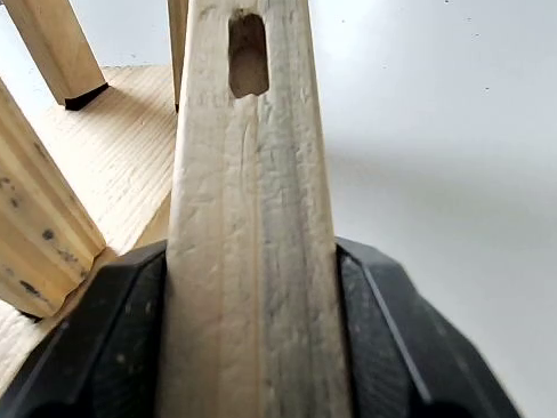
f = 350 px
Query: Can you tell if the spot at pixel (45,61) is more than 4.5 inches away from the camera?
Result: Yes
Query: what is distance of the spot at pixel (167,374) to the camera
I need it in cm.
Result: About 6.8 centimeters
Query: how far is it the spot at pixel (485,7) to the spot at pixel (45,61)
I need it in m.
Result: About 0.366 meters
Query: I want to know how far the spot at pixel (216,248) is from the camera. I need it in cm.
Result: About 8.1 centimeters
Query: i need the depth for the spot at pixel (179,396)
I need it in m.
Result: About 0.067 meters
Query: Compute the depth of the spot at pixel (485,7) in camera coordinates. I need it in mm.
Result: About 324 millimeters
